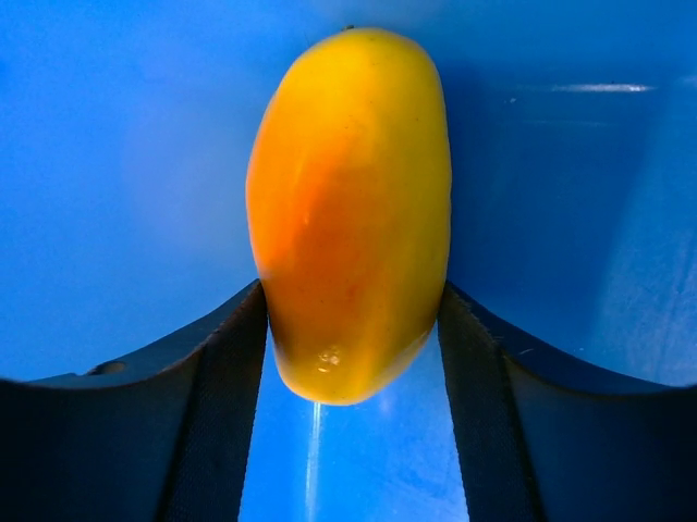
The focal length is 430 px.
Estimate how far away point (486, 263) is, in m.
0.147
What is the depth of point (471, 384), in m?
0.080
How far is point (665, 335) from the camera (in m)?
0.121
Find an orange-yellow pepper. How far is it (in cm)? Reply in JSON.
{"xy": [349, 196], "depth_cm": 10.9}
